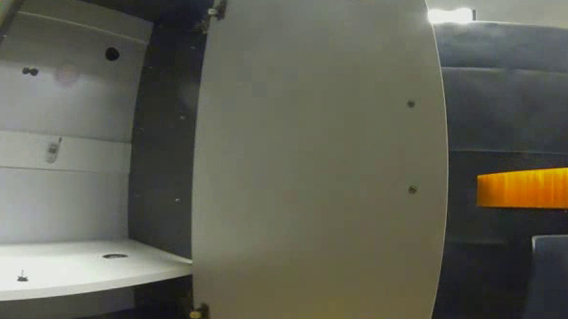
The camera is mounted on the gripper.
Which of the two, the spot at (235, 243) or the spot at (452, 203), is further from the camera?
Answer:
The spot at (452, 203).
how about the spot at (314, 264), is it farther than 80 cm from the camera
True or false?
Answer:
False.
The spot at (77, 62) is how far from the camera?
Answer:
53.1 cm.
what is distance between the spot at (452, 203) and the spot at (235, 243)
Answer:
96.9 cm.
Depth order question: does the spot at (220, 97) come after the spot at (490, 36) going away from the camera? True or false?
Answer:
False.
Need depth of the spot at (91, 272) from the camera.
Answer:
33.8 cm.
